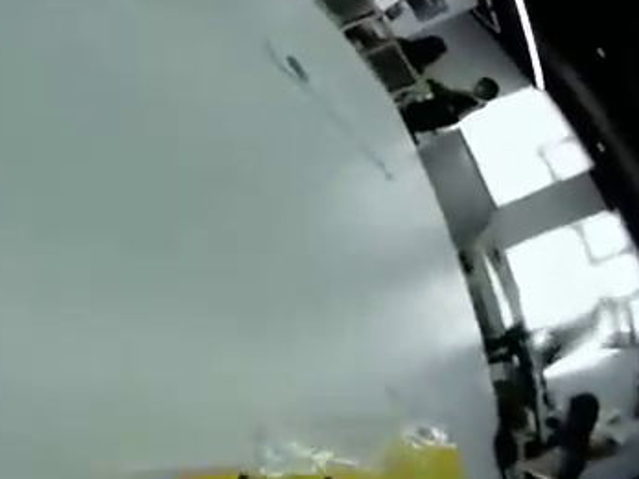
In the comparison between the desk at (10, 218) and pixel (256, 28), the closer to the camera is the desk at (10, 218).
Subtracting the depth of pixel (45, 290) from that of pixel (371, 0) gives two hundred thirty-one centimetres.
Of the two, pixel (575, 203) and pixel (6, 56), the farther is pixel (575, 203).
